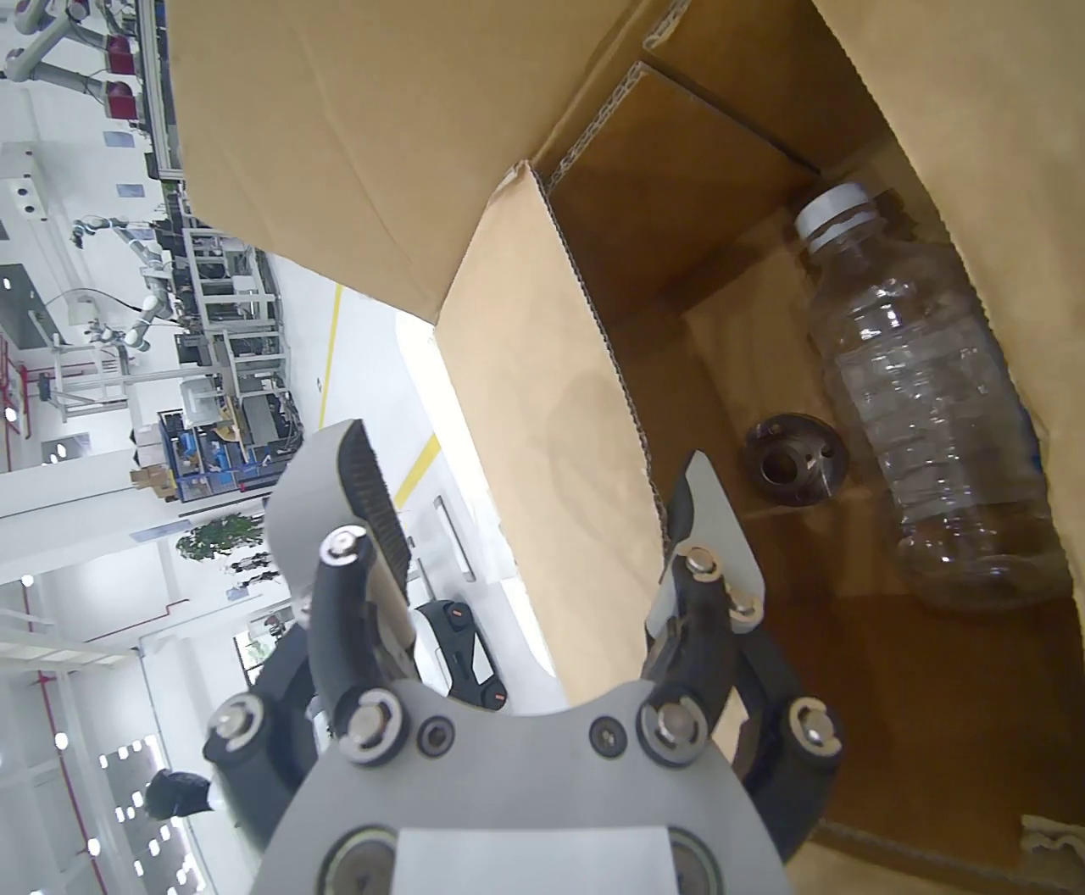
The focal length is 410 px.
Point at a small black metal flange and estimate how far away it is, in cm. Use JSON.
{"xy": [797, 456], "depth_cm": 22.2}
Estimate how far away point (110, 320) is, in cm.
354.9
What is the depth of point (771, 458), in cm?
23.2
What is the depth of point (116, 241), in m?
3.485
